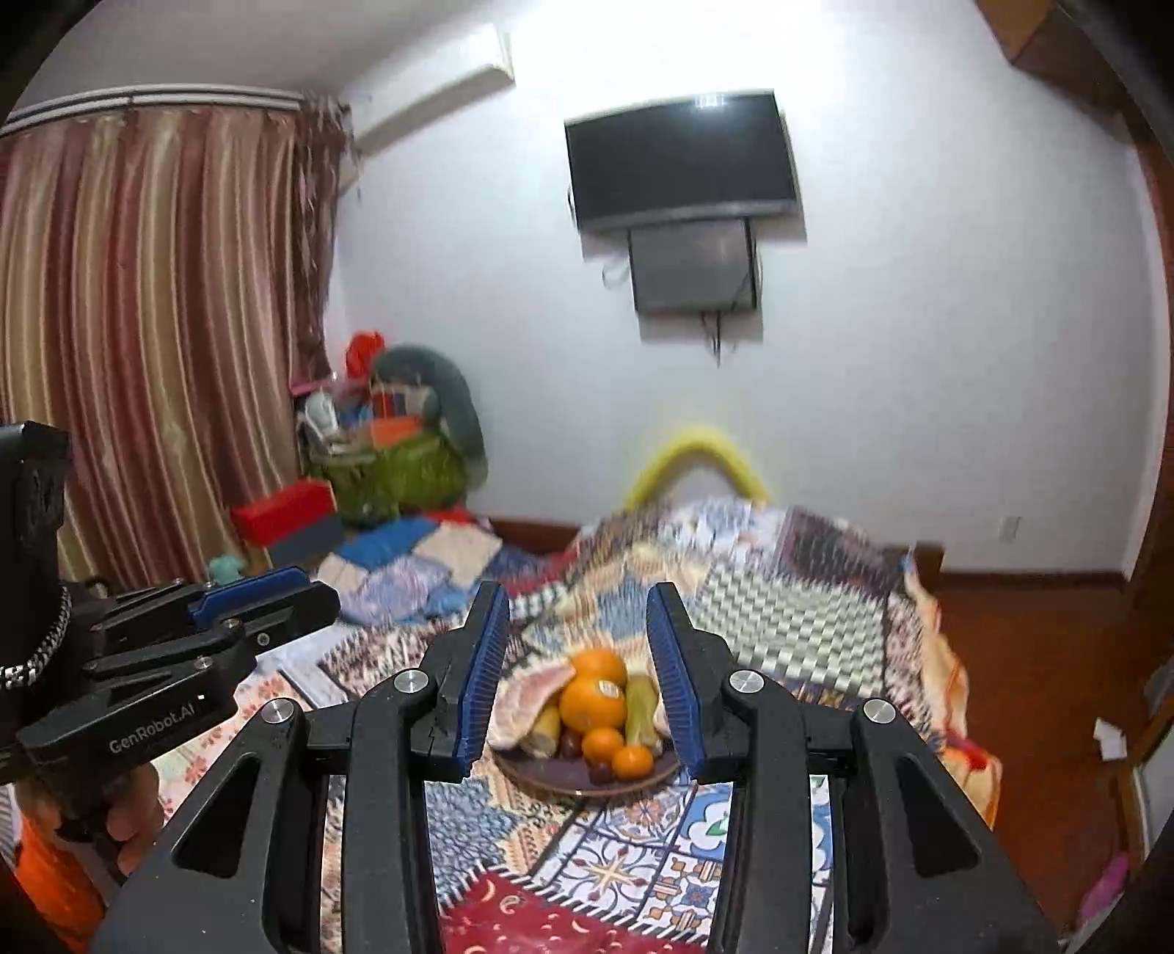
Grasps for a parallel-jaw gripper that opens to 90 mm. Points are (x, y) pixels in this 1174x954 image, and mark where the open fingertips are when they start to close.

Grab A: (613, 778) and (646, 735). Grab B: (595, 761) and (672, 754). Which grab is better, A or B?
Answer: B

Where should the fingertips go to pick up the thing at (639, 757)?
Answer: [[605, 750], [664, 767]]

